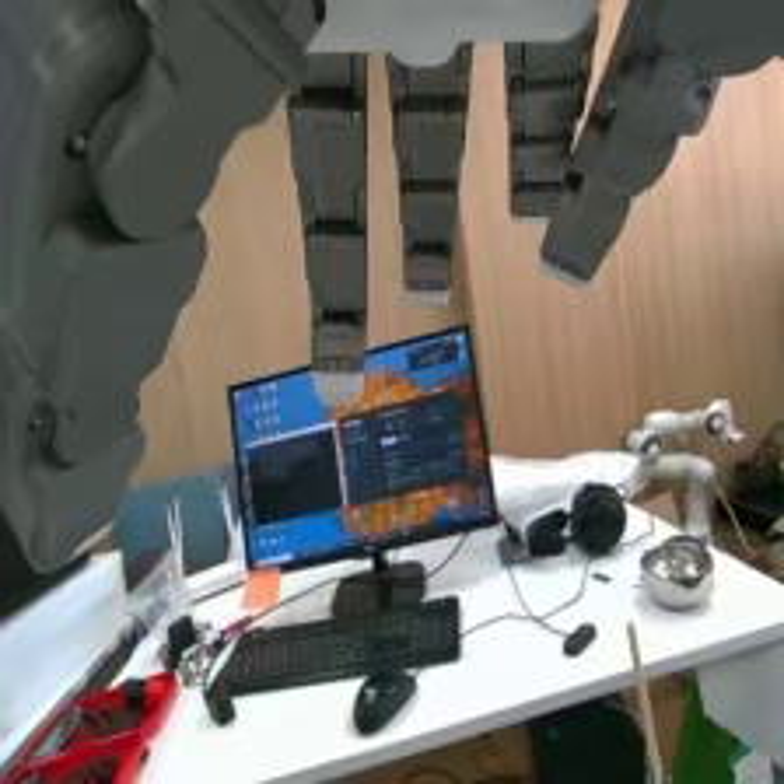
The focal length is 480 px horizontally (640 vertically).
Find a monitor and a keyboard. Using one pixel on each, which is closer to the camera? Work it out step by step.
Monitor: pixel (400, 463), depth ≈ 100.6 cm
Keyboard: pixel (421, 635), depth ≈ 82.5 cm
Depths: 82.5 < 100.6
Closer: keyboard
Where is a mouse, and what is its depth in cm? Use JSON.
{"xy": [383, 694], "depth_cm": 67.9}
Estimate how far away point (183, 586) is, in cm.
108.8
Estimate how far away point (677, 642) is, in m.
0.683
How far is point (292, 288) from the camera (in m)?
2.572
